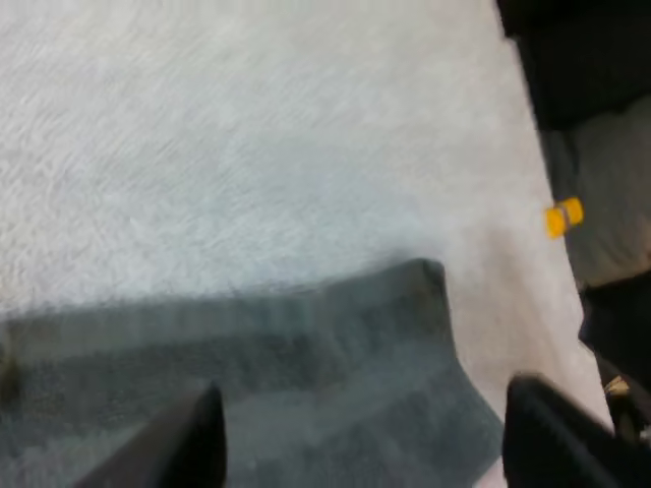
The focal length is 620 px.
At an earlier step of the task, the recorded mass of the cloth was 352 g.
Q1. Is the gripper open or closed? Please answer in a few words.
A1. Open, with fingers apart.

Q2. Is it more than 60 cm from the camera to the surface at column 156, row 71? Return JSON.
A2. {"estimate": false}

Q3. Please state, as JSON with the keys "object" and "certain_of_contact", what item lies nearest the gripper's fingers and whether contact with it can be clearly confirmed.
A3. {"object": "dark grey-green cloth", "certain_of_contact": false}

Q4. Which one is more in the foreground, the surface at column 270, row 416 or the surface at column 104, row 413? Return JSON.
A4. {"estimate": "surface at column 104, row 413"}

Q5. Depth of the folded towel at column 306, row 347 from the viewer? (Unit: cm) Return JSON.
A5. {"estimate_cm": 29.7}

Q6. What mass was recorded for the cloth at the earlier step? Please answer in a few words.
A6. 352 g

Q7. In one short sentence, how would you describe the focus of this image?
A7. The image is somewhat blurry overall.

